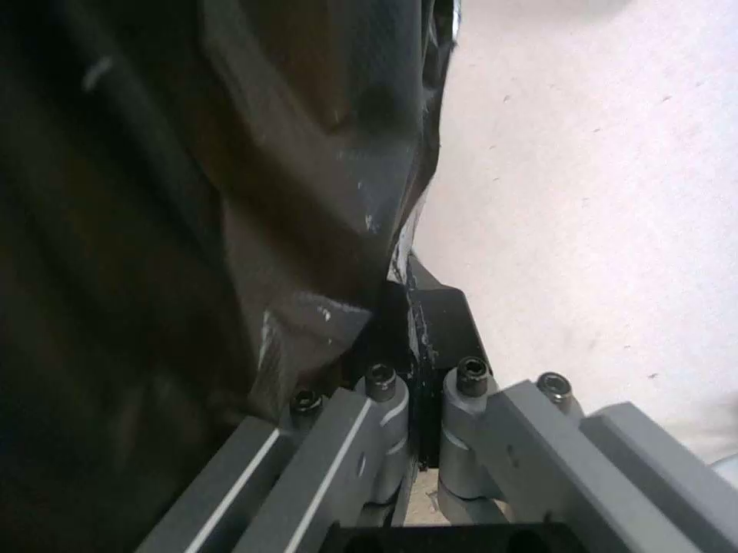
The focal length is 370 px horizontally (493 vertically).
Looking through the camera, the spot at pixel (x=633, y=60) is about 31.8 cm away.
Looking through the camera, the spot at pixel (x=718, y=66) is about 28.5 cm away.
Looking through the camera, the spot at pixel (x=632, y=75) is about 32.2 cm away.
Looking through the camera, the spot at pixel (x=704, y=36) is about 28.4 cm away.
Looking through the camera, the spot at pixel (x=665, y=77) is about 30.8 cm away.
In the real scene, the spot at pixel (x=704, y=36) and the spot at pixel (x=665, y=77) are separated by 3.0 cm, point to point.
